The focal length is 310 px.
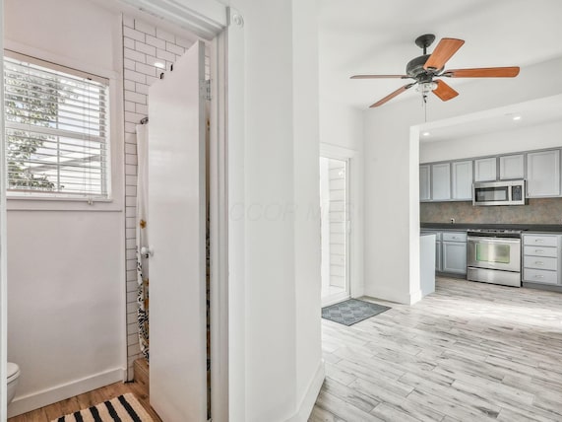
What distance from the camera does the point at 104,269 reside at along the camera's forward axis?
2.36m

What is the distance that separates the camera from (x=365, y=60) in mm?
3174

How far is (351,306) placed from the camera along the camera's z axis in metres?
4.11

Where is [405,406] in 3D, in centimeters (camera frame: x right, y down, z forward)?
(80, 124, 197)

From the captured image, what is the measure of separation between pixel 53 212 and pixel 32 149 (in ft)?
1.40

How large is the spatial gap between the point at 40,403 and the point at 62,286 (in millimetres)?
758

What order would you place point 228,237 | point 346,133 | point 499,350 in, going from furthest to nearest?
point 346,133 > point 499,350 > point 228,237

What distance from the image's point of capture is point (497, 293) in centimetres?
467

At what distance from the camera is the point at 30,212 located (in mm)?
2075

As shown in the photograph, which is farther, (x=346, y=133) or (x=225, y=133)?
(x=346, y=133)

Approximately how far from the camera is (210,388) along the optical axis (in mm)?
1572

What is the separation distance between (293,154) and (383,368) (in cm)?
187

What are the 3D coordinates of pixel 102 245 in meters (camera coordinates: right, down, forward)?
(-1.30, 0.25, 2.35)

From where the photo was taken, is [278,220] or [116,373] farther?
[116,373]

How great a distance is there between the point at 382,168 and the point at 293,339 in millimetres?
3350

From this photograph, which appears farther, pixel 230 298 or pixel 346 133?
pixel 346 133

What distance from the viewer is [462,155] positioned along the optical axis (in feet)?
19.7

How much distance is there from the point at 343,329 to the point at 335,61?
9.14ft

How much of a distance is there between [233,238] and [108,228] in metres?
1.40

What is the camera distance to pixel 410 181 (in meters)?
4.19

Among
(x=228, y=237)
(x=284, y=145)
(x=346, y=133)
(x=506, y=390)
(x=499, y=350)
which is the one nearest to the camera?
(x=228, y=237)

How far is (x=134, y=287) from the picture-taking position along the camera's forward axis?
8.15 ft

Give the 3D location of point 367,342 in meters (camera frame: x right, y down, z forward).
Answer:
(0.82, 1.25, 2.96)
